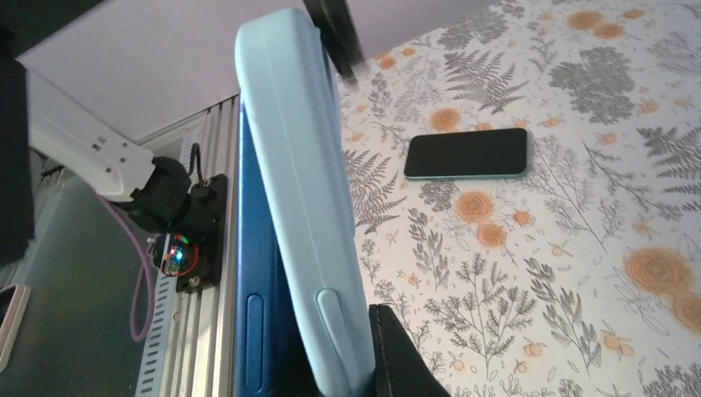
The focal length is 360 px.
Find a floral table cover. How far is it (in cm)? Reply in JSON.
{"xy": [534, 270], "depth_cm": 35.1}
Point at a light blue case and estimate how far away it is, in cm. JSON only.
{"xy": [285, 76], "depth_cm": 5.3}
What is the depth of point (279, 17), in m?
0.054
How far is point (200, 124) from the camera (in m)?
0.724
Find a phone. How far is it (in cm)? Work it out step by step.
Position in the image: (478, 155)
Edge pixels: (407, 154), (527, 153)
Size in the image = sqrt((527 - 407)**2 + (154 - 153)**2) = 120 px
Physical size ~ 14.5 cm
Depth = focal length * physical size / size in the image = 360 * 14.5 / 120 = 43.5 cm
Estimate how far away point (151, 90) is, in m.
0.693
